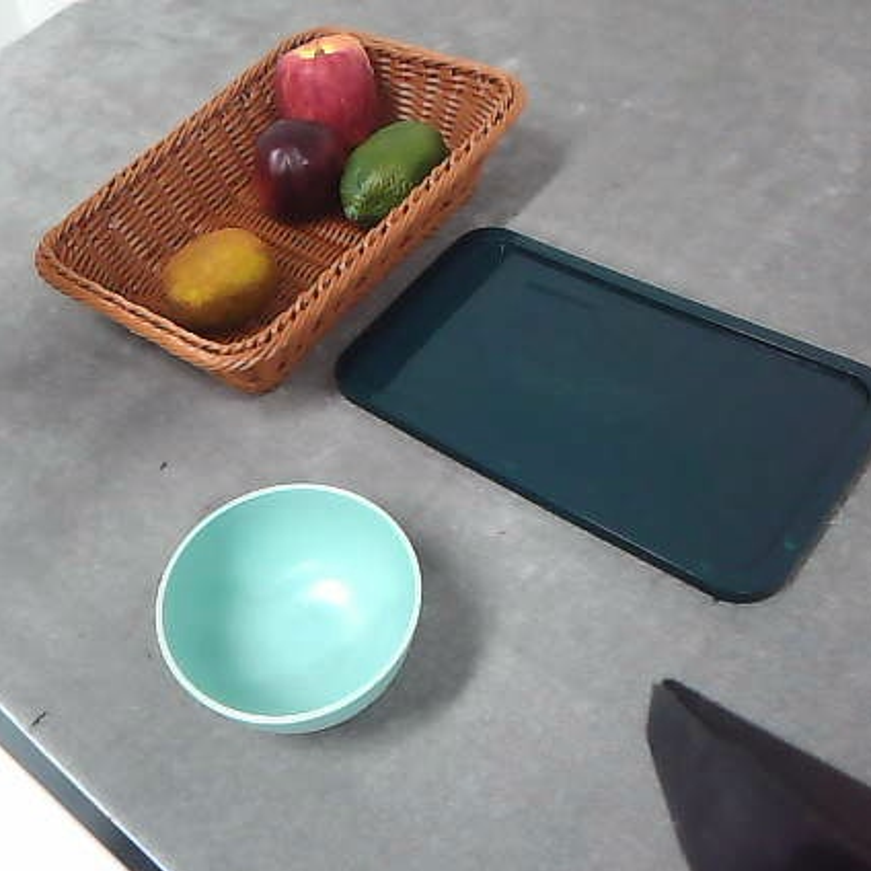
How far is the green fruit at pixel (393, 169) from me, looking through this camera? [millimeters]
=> 561 millimeters
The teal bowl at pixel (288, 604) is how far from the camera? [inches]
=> 18.2 inches
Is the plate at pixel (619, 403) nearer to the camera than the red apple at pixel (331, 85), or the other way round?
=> the plate
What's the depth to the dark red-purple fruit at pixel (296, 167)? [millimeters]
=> 581 millimeters
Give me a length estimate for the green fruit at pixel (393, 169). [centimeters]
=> 7.4 centimeters
